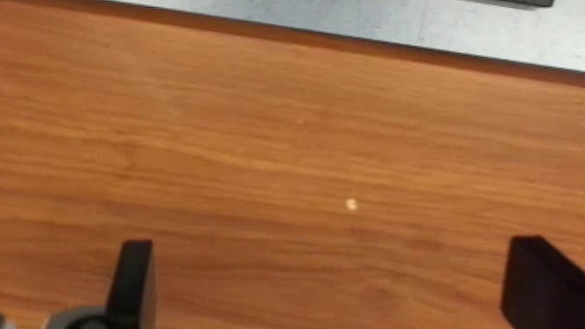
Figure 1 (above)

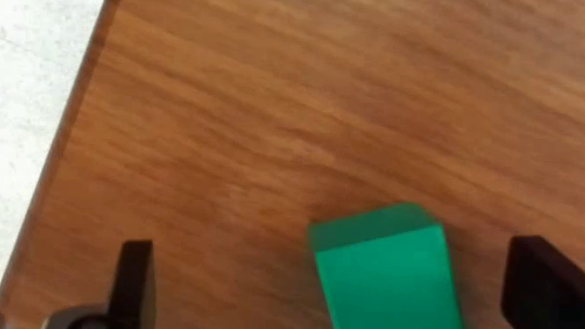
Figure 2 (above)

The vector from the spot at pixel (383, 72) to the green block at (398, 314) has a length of 6.2 cm.
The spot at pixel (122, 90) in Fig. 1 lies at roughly 30.9 cm from the camera.
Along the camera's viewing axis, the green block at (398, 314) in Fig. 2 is 15.5 cm out.
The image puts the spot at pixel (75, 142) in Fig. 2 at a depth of 17.4 cm.
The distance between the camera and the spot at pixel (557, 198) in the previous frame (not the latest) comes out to 33.7 cm.
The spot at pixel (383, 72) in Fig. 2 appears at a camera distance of 17.4 cm.
